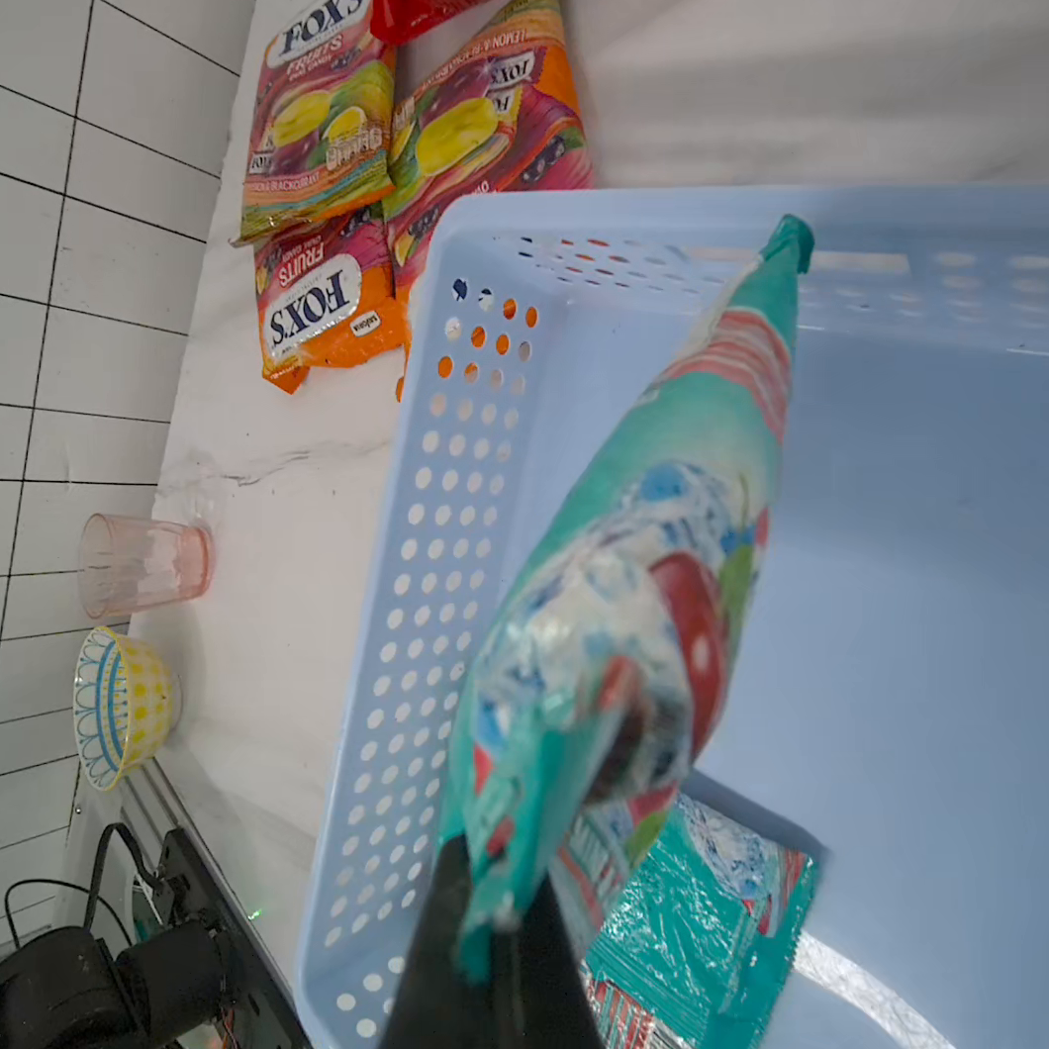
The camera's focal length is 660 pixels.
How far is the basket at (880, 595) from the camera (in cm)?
19.2
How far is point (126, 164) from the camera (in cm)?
54.7
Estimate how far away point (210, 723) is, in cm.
52.4
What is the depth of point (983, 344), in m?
0.208
